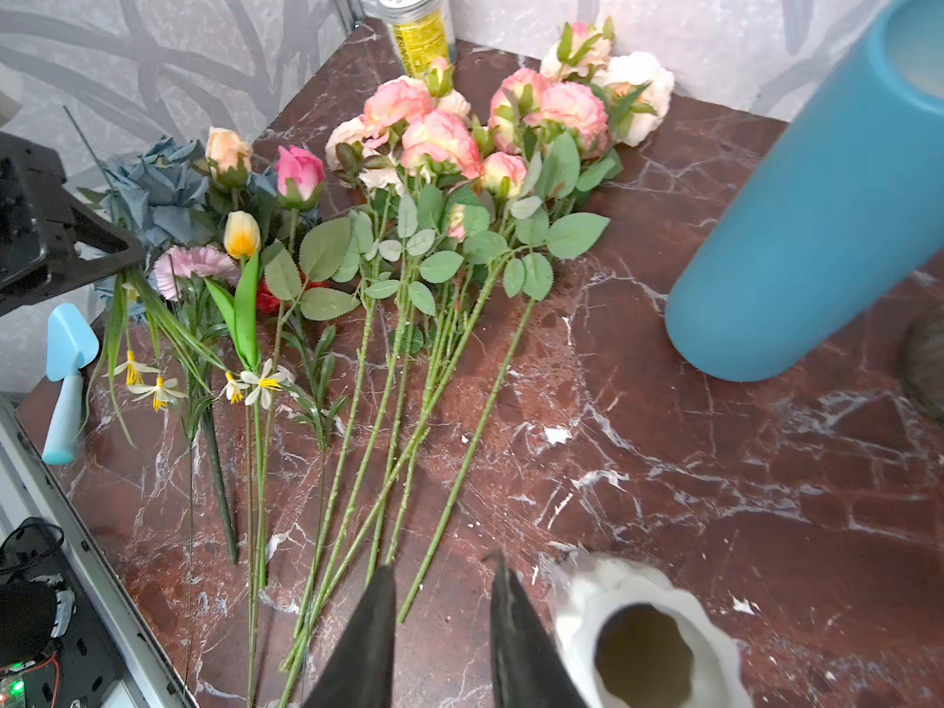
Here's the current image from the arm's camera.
Input: Splitting the image down the middle and listing items per half, on which half's list, left or right, does the blue vase at (895,158) not appear?
Output: Left
Input: Someone faces the lens and wants the blue vase at (895,158). Starting from the pink rose at (435,138), which way should they reach, their right or left?
Output: Left
Input: If depth is the z coordinate along the optical axis, pointing away from the lens, is the depth of the blue vase at (895,158) lower than that of the pink rose at (435,138)?
Output: Yes
Input: For which would a laser rangefinder at the camera measure a shorter light flight time: the pink rose at (435,138) or the blue vase at (895,158)?
Output: The blue vase
